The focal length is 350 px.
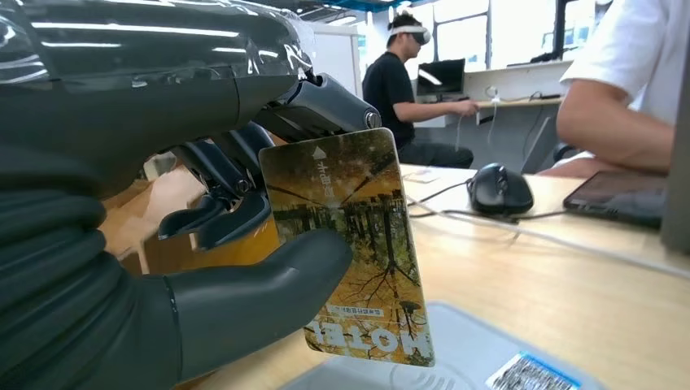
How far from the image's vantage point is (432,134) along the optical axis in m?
2.230

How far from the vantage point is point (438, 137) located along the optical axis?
221.9 centimetres
